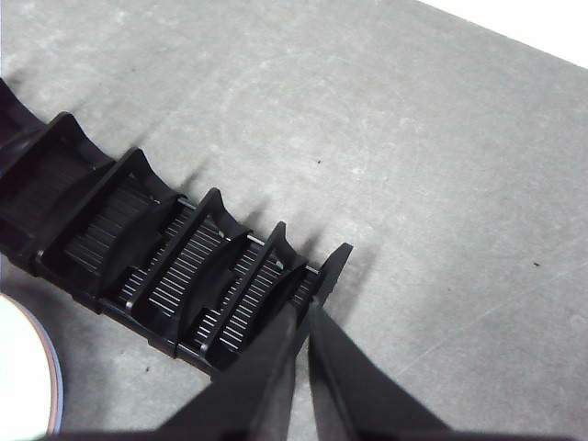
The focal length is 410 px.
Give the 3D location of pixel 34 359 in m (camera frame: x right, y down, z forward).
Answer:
(-0.187, 0.099, 0.291)

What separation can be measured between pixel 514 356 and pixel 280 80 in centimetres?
35.1

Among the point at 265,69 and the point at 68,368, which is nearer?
the point at 68,368

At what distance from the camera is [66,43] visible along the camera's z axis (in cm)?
45.3

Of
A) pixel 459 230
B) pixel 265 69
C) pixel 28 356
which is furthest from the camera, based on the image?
pixel 265 69

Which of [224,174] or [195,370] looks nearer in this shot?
[195,370]

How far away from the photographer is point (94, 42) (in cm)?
45.7

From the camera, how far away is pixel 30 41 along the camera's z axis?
0.449 meters

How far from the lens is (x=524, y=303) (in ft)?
1.191

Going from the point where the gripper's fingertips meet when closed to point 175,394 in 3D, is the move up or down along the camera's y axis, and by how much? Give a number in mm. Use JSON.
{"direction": "down", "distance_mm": 101}

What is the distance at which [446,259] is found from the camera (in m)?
0.376

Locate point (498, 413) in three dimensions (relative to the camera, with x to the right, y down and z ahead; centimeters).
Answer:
(15.2, 15.0, 32.1)

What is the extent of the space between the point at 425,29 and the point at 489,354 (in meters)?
0.385

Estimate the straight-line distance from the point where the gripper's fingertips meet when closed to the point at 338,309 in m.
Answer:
0.232

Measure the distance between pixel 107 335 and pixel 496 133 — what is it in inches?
16.66

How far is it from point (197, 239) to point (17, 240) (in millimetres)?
127

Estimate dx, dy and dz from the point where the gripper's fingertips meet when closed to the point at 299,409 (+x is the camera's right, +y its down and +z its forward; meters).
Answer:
(-0.002, 0.113, 0.189)

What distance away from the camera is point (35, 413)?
0.927ft

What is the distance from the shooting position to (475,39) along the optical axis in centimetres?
51.3

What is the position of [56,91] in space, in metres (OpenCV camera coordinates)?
(-0.248, -0.130, 0.422)

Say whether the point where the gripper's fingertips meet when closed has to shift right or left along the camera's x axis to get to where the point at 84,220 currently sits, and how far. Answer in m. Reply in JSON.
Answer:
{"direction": "left", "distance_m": 0.156}

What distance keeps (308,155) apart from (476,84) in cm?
22.3

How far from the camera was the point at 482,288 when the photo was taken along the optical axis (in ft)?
1.202

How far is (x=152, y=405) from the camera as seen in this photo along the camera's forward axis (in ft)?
1.003

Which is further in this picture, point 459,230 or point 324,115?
point 324,115

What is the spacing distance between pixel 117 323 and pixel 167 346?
5.2cm

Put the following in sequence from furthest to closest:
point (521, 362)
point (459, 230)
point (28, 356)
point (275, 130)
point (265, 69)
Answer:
point (265, 69) > point (275, 130) > point (459, 230) > point (521, 362) > point (28, 356)
